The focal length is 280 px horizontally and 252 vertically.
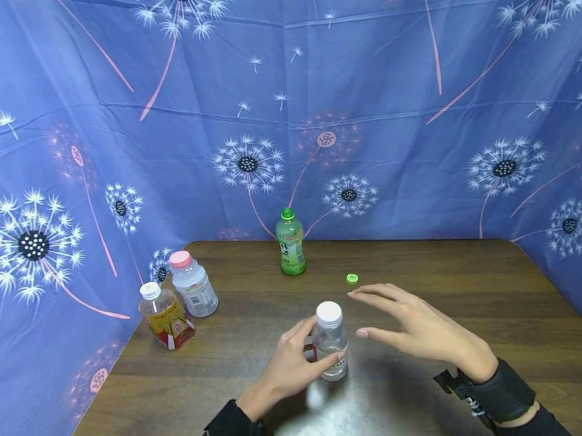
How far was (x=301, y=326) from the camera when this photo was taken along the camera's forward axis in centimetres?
45.8

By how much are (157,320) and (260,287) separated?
249mm

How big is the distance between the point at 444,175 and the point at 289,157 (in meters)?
0.380

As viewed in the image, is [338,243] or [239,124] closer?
[239,124]

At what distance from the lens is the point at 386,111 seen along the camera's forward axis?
568mm

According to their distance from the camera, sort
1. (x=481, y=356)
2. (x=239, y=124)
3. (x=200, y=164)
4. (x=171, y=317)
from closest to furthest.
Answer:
(x=481, y=356) → (x=171, y=317) → (x=239, y=124) → (x=200, y=164)

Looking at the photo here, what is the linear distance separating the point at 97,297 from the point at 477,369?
619mm

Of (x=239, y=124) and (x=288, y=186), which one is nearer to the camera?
(x=239, y=124)

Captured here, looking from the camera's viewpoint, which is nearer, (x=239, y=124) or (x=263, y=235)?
(x=239, y=124)

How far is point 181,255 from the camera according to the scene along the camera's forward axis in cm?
56.3

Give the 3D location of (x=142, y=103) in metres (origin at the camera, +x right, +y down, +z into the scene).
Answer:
(-0.308, -0.263, 0.603)

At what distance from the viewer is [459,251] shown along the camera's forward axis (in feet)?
2.544

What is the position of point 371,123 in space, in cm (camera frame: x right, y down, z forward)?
(17.1, -22.3, 59.2)

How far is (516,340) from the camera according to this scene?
0.546 meters

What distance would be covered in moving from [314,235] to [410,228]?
0.274m

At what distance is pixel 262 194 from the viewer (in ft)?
2.456

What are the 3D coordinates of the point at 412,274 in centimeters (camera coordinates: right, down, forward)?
(31.7, 16.4, 71.4)

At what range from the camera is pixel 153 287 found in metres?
0.505

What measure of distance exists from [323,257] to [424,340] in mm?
455

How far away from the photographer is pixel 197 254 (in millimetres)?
831

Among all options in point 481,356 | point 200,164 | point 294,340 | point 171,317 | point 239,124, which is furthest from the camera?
point 200,164

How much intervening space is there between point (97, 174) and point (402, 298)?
64.4 centimetres

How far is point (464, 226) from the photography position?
0.771 m
